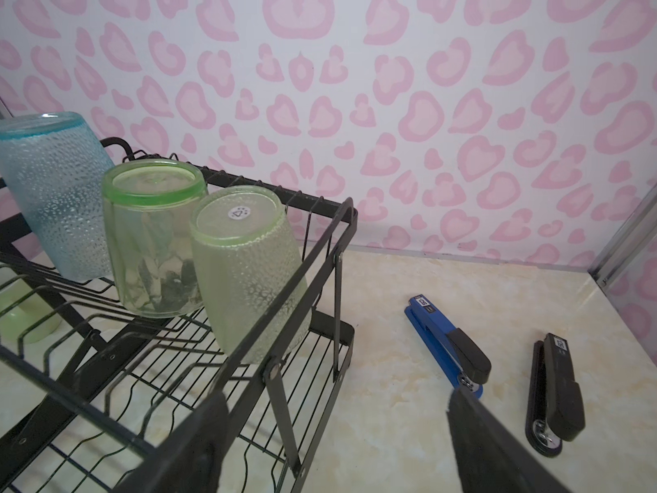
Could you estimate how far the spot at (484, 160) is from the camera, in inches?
18.3
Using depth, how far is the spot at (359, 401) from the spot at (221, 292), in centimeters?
28.4
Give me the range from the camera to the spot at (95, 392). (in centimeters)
35.2
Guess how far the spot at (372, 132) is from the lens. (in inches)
18.5
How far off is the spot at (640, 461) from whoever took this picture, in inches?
12.2
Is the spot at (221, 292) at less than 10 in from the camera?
Yes
